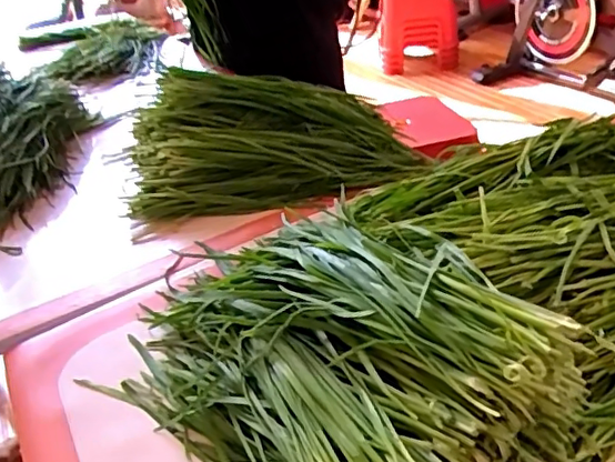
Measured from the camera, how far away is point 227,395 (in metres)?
0.43

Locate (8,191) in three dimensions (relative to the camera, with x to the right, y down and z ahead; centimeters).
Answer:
(-34.4, -4.5, 74.3)

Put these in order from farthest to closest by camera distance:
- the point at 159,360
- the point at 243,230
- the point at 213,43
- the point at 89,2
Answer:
the point at 89,2 → the point at 213,43 → the point at 243,230 → the point at 159,360

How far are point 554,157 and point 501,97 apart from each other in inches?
86.65

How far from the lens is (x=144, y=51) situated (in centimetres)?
120.9

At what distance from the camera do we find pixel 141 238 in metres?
0.67

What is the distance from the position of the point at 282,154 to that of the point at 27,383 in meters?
0.35

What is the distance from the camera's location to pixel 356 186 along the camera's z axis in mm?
690

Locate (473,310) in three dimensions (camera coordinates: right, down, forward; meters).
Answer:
(0.092, 0.044, 0.358)

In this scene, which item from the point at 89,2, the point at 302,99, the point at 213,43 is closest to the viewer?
the point at 302,99

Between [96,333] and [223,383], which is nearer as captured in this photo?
[223,383]

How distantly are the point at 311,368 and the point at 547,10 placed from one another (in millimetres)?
2587

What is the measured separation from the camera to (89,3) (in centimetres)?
203.7

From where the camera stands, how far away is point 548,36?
101.90 inches

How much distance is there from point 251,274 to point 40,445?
0.19 m

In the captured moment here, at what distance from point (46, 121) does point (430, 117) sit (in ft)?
3.01

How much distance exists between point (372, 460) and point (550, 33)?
2.63 metres

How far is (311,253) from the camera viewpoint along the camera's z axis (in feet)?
1.50

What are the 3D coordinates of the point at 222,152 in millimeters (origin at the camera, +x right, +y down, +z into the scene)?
(-93, -86, 706)

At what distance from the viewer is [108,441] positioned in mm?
454

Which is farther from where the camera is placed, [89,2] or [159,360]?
[89,2]

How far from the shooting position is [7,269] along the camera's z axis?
671mm

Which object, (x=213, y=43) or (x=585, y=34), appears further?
(x=585, y=34)
